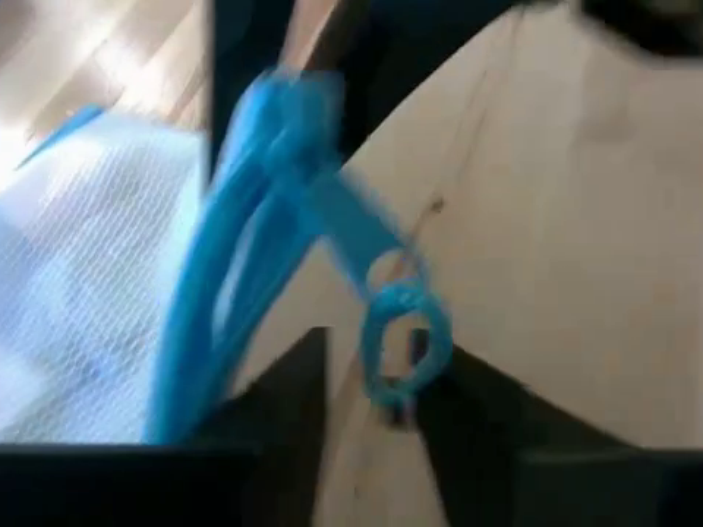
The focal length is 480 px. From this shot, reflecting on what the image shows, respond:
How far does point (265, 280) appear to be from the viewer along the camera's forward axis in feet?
0.271

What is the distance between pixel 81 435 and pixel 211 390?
0.102 m

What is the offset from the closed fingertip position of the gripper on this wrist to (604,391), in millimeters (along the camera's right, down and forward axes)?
(70, 18, 33)

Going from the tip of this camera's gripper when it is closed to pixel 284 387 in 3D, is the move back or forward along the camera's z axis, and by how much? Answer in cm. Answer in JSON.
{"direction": "back", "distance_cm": 3.7}

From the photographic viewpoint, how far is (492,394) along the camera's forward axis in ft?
0.240

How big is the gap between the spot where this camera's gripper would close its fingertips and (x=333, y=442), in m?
0.049

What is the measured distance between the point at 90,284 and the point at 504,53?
21.0 centimetres

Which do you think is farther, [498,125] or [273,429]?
[498,125]

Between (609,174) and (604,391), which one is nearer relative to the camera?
(604,391)

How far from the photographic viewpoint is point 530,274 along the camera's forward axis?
0.541 feet

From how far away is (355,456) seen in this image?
0.462ft

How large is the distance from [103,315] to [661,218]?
8.11 inches

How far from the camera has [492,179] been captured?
0.188 metres

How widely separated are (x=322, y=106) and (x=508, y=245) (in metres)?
0.117

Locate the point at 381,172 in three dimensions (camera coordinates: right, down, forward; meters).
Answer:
(0.012, -0.038, 0.198)

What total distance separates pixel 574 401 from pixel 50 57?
340mm

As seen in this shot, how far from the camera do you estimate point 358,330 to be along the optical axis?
0.161 meters

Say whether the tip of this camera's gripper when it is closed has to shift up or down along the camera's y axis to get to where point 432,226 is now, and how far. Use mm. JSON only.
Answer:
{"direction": "up", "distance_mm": 34}

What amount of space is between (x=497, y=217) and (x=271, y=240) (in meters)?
0.120

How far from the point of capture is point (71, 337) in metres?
0.174

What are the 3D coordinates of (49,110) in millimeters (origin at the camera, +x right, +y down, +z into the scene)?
(-171, -86, 258)

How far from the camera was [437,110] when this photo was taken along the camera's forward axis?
0.212m

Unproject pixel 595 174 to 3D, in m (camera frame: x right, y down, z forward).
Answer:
(0.091, -0.033, 0.183)

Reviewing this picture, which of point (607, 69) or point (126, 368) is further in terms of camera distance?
point (607, 69)

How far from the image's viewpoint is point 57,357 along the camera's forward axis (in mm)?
170

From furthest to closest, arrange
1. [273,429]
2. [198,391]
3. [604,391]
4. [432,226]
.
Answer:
[432,226] > [604,391] > [198,391] > [273,429]

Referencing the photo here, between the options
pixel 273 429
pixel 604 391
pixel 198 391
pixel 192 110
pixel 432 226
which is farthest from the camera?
pixel 192 110
